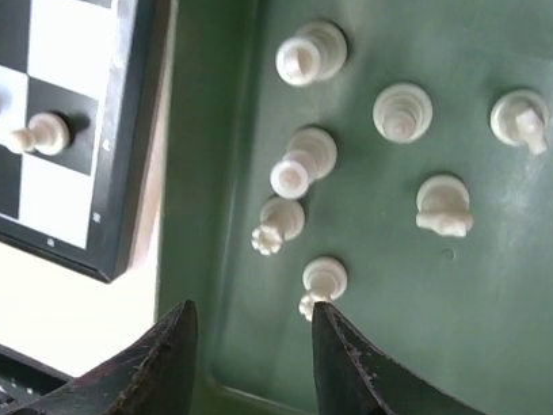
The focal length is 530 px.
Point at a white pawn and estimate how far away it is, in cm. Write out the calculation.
Pixel: (46, 133)
Edges: (15, 131), (69, 135)
Size in the image = √((69 − 15)² + (135 − 131)²) = 54 px
True size ≈ 2.0 cm
Depth = focal length × true size / size in the image = 530 × 2.0 / 54 = 19.6 cm
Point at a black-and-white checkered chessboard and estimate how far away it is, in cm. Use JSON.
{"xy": [31, 4], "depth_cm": 19.0}
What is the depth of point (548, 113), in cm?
16.9
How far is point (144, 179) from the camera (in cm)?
21.9
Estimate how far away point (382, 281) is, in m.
0.211
